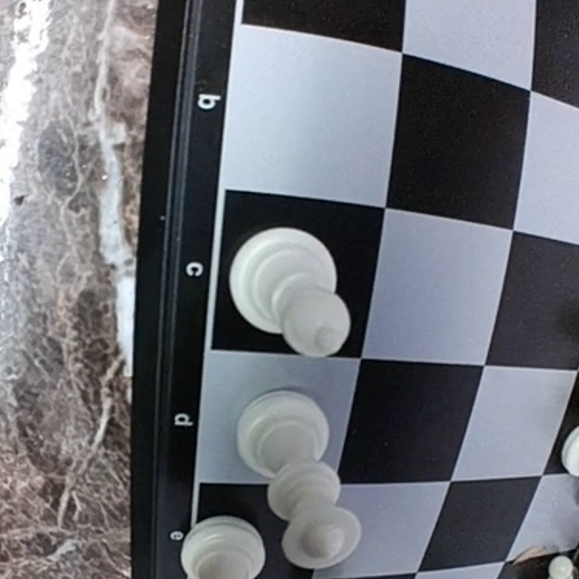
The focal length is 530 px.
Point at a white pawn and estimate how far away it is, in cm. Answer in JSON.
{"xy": [279, 259], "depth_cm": 9.1}
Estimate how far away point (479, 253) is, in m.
0.103
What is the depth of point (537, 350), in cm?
11.3
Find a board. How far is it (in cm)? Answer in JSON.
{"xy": [488, 147], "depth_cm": 9.5}
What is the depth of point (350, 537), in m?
0.077
